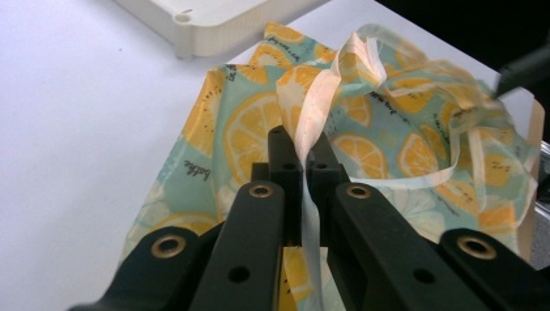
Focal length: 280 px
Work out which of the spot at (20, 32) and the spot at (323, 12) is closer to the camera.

The spot at (20, 32).

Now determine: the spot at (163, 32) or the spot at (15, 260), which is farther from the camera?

The spot at (163, 32).

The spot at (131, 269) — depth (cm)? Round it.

Roughly 5 centimetres.

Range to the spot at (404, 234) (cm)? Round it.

Roughly 6 centimetres.

